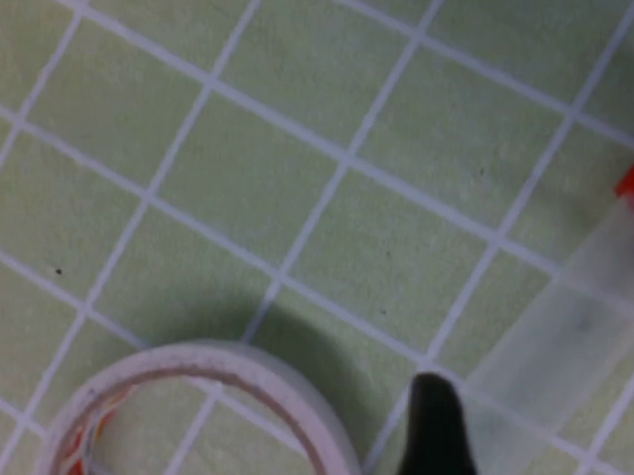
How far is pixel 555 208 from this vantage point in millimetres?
207

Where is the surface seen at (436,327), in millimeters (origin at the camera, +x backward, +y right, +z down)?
(-211, 37, 28)

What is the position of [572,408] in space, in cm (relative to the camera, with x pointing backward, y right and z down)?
(-19.9, 7.5, 5.0)

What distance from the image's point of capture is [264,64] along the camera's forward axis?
0.738 ft

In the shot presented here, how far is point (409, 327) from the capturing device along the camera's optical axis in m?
0.212

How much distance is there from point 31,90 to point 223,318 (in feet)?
0.351

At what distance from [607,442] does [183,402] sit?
132 mm

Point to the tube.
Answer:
[570,333]

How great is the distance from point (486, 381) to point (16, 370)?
0.159 metres

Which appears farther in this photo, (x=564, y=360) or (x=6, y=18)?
(x=6, y=18)

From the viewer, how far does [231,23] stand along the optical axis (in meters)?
0.228

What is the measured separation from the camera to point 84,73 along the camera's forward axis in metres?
0.235

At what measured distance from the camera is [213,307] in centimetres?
22.2

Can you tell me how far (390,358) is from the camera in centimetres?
21.2

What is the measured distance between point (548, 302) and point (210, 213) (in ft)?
0.365

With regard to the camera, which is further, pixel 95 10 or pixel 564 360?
pixel 95 10

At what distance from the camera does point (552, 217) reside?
207 millimetres
